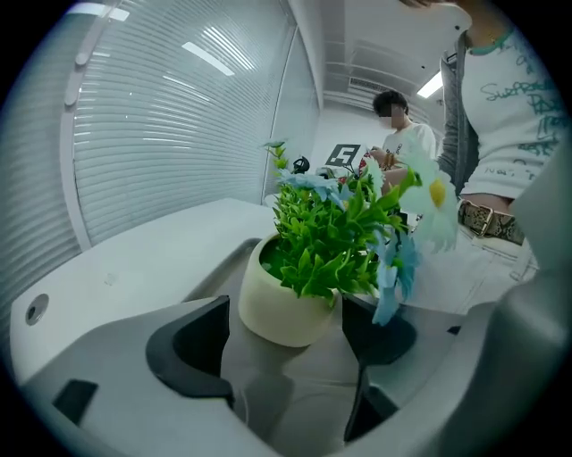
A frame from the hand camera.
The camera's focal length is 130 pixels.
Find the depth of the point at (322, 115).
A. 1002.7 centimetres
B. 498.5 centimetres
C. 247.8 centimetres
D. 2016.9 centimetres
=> C.
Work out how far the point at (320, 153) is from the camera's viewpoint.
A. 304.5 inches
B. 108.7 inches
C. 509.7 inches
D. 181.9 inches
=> B.
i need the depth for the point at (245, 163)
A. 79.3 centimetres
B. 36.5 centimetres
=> A.
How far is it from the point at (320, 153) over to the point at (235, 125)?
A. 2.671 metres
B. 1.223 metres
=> A.
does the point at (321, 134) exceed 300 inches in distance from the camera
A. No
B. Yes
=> A.
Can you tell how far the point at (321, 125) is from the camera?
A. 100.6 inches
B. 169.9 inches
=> A.
